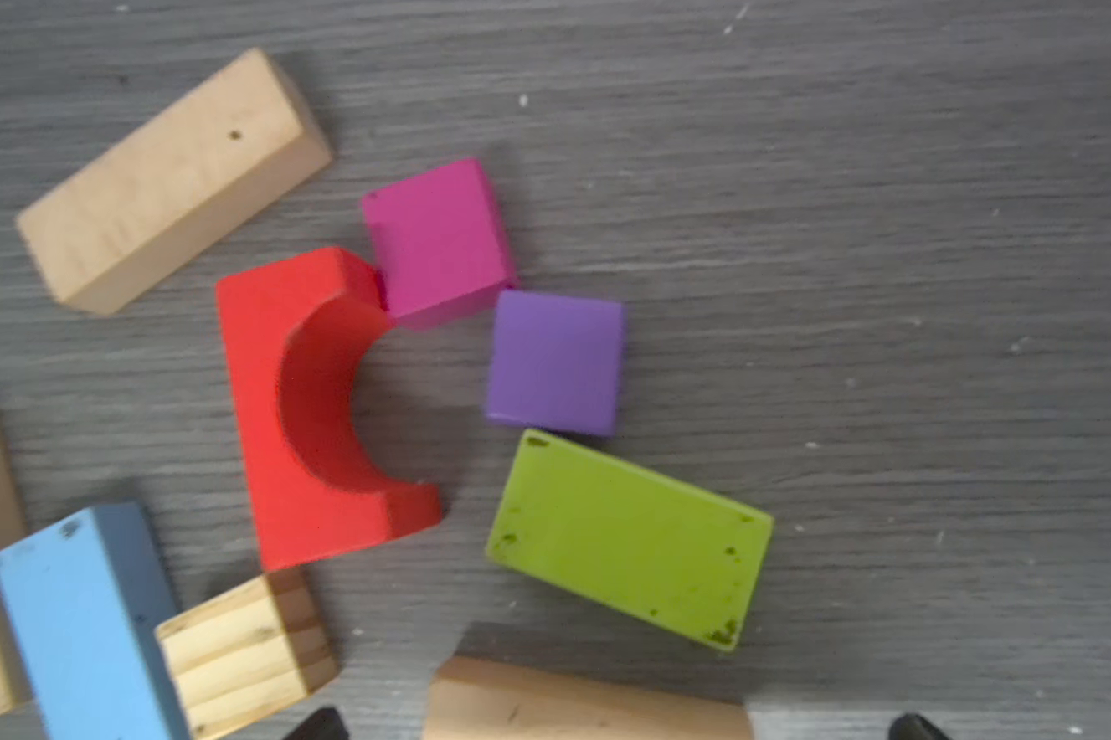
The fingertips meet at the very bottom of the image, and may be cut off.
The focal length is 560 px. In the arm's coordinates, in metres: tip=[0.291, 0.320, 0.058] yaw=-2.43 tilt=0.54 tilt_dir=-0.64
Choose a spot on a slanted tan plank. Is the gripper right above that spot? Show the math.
Slanted tan plank: pixel (172, 177)
Spot straight below the gripper: (641, 644)
Gap right in the picture ≈ -0.115 m
Gap up in the picture ≈ 0.110 m
Picture right, in the arm's axes = (cos(yaw), sin(yaw)) = (cos(-2.43), sin(-2.43)) = (-0.757, -0.653)
Picture up, in the arm's axes = (-sin(yaw), cos(yaw)) = (0.653, -0.757)
Move = gap right × picture right + gap up × picture up = -0.115 × (-0.757, -0.653) + 0.110 × (0.653, -0.757) = (0.159, -0.008) m
Target = tip + move = (0.291, 0.320) + (0.159, -0.008) = (0.450, 0.312) m
Length of the move = √(0.159² + (-0.008)²) = 0.159 m
Lined up (within 0.02 m)? 0.159 ≥ 0.02, so no
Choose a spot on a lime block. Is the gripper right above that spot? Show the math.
Lime block: pixel (630, 547)
Spot straight below the gripper: (641, 644)
Gap right in the picture ≈ 0.000 m
Gap up in the picture ≈ 0.025 m
Picture right, in the arm's axes = (cos(yaw), sin(yaw)) = (cos(-2.43), sin(-2.43)) = (-0.757, -0.653)
Picture up, in the arm's axes = (-sin(yaw), cos(yaw)) = (0.653, -0.757)
Move = gap right × picture right + gap up × picture up = 0.000 × (-0.757, -0.653) + 0.025 × (0.653, -0.757) = (0.016, -0.019) m
Target = tip + move = (0.291, 0.320) + (0.016, -0.019) = (0.307, 0.301) m
Length of the move = √(0.016² + (-0.019)²) = 0.025 m
Lined up (within 0.02 m)? 0.025 ≥ 0.02, so no
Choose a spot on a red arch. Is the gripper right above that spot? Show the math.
Red arch: pixel (287, 409)
Spot straight below the gripper: (641, 644)
Gap right in the picture ≈ -0.073 m
Gap up in the picture ≈ 0.054 m
Picture right, in the arm's axes = (cos(yaw), sin(yaw)) = (cos(-2.43), sin(-2.43)) = (-0.757, -0.653)
Picture up, in the arm's axes = (-sin(yaw), cos(yaw)) = (0.653, -0.757)
Move = gap right × picture right + gap up × picture up = -0.073 × (-0.757, -0.653) + 0.054 × (0.653, -0.757) = (0.091, 0.007) m
Target = tip + move = (0.291, 0.320) + (0.091, 0.007) = (0.382, 0.327) m
Length of the move = √(0.091² + 0.007²) = 0.091 m
Lined up (within 0.02 m)? 0.091 ≥ 0.02, so no
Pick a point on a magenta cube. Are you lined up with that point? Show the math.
Magenta cube: pixel (438, 240)
Spot straight below the gripper: (641, 644)
Gap right in the picture ≈ -0.046 m
Gap up in the picture ≈ 0.092 m
Picture right, in the arm's axes = (cos(yaw), sin(yaw)) = (cos(-2.43), sin(-2.43)) = (-0.757, -0.653)
Picture up, in the arm's axes = (-sin(yaw), cos(yaw)) = (0.653, -0.757)
Move = gap right × picture right + gap up × picture up = -0.046 × (-0.757, -0.653) + 0.092 × (0.653, -0.757) = (0.095, -0.040) m
Target = tip + move = (0.291, 0.320) + (0.095, -0.040) = (0.386, 0.280) m
Length of the move = √(0.095² + (-0.040)²) = 0.103 m
Lined up (within 0.02 m)? 0.103 ≥ 0.02, so no
